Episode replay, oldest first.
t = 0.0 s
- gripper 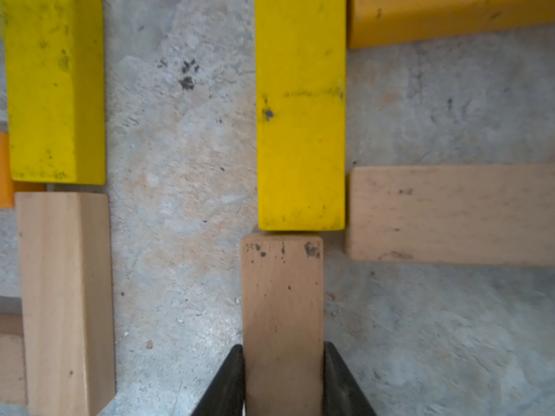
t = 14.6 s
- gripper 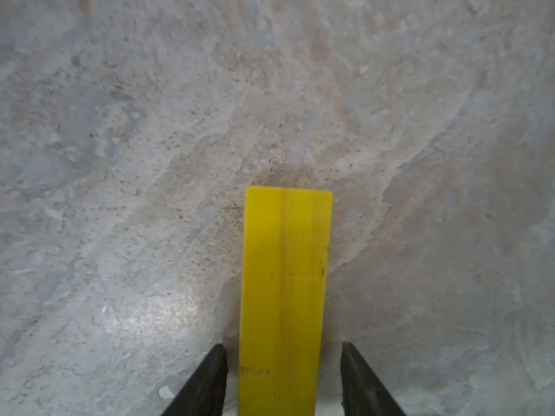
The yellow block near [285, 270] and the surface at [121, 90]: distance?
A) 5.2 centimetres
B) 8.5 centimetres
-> B
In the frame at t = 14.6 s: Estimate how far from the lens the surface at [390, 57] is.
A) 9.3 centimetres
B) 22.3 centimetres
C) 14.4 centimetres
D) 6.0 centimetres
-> A
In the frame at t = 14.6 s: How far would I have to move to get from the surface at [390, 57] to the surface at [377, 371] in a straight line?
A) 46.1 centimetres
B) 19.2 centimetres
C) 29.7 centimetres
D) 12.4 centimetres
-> D
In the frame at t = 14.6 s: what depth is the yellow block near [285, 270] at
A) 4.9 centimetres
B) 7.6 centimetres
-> B
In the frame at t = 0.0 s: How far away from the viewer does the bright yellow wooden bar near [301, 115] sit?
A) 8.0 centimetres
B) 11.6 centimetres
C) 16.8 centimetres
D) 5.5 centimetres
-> A
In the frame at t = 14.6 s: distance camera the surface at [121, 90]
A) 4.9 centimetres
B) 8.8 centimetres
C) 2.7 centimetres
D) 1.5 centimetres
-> B
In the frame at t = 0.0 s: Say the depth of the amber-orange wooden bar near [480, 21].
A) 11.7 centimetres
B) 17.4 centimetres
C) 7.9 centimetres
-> C
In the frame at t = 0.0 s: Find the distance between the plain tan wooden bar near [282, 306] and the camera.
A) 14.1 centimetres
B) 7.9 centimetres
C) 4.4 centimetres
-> B
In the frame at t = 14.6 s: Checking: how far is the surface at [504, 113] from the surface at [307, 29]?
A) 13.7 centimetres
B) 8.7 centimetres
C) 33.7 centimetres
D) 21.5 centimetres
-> B
